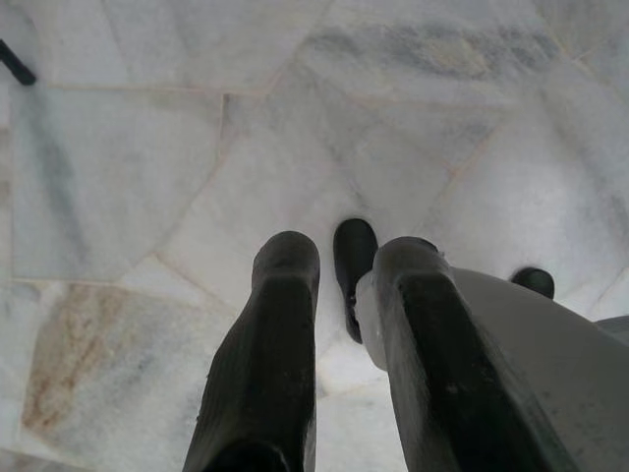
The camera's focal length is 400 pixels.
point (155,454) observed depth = 25.5 in
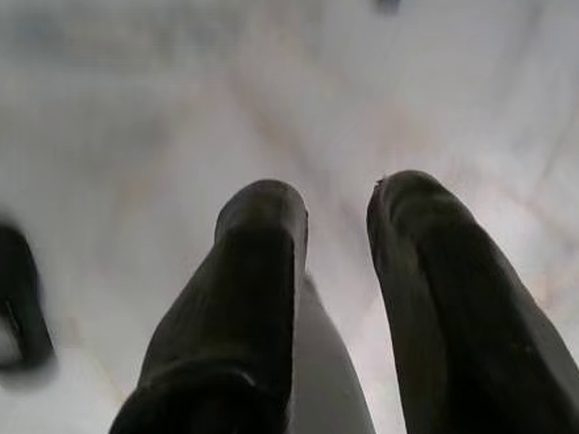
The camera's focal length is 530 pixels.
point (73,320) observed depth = 24.5 in
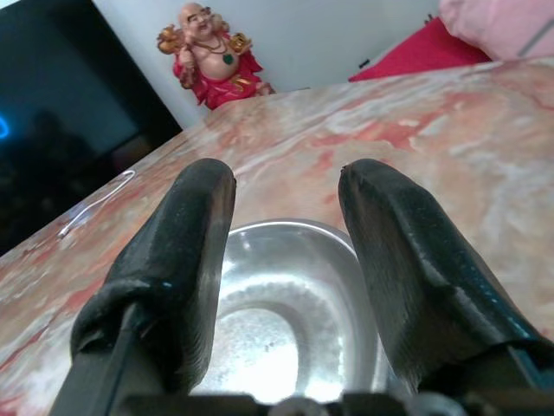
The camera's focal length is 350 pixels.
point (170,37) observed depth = 50.2 in
